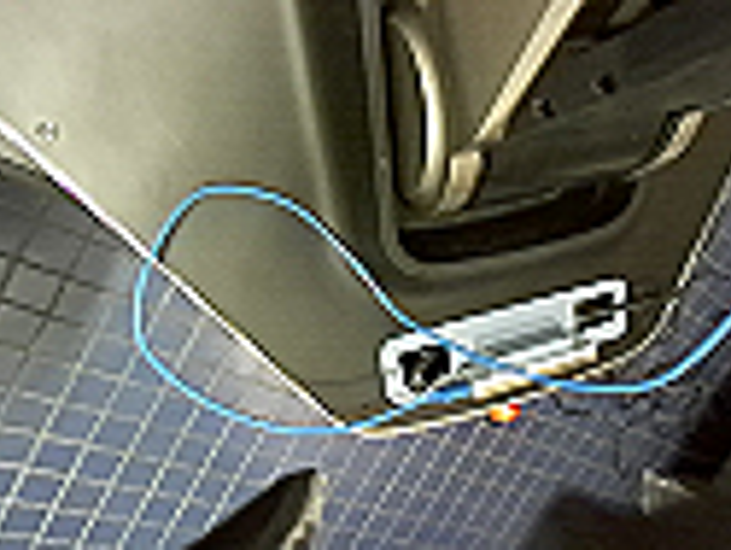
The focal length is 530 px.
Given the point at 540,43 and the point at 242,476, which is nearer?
the point at 540,43

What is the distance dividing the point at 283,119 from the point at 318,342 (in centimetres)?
14.7

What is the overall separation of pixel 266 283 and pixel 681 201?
0.350 metres

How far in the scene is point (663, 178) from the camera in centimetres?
42.2

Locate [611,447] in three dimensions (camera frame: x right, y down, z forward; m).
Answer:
(0.494, 0.348, 1.027)

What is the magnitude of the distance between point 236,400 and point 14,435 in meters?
0.265

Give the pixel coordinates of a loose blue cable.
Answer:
[166,231]

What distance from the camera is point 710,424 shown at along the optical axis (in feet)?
3.643

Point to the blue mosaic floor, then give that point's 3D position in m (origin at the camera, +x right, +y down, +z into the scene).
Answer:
(38,412), at (-0.403, 0.170, 0.661)

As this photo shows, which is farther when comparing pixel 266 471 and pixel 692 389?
pixel 692 389

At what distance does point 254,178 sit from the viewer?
0.327 metres

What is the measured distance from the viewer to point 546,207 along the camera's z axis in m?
0.413

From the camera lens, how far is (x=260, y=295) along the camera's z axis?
13.56 inches

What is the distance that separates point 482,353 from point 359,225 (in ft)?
0.454

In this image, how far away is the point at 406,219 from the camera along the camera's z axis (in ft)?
1.179

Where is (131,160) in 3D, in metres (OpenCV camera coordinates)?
(-0.133, -0.065, 0.307)

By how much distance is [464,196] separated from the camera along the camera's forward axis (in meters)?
0.295

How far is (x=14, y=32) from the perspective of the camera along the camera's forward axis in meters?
0.279

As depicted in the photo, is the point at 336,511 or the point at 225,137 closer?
the point at 225,137
